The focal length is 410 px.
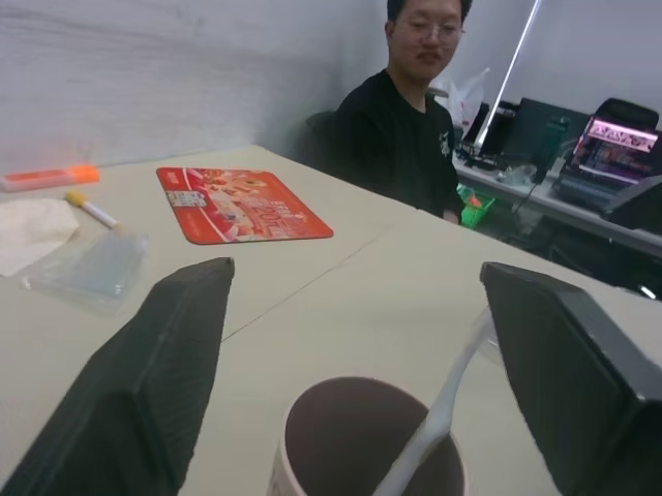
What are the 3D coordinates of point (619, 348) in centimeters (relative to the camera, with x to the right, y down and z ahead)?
(4.5, 1.6, 6.3)

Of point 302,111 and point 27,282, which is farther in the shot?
point 302,111

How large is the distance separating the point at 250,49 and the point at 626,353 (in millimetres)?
824

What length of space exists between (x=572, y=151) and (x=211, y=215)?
1.28 meters

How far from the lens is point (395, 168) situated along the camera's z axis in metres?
0.99

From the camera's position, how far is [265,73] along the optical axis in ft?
2.65

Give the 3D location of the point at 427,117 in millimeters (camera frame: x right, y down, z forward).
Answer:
(242, -332, 1016)

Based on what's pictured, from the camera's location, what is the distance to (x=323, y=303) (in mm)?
441

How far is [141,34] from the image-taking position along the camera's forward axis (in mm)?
579

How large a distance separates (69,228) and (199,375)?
1.527 ft

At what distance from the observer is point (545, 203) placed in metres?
1.27

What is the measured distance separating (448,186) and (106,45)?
2.706 feet

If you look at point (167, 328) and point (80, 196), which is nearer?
point (167, 328)

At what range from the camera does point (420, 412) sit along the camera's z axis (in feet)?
0.62

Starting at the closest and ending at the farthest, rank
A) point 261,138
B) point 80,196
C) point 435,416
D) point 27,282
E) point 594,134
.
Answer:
point 435,416 < point 27,282 < point 80,196 < point 261,138 < point 594,134

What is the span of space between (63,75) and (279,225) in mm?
333

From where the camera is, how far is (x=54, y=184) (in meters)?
0.54

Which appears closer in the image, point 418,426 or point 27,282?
point 418,426

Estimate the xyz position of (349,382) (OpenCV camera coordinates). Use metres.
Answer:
(0.009, 0.062, 0.190)

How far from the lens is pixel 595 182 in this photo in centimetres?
133.8

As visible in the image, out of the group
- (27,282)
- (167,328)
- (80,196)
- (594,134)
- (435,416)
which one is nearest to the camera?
(167,328)

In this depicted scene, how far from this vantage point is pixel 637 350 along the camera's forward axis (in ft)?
0.21
